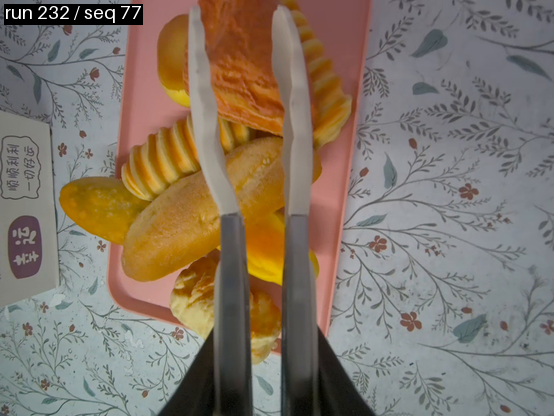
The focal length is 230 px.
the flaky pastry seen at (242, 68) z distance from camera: 16.5 centimeters
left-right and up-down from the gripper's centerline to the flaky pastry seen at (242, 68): 1.5 centimeters to the left / 9.3 centimeters up
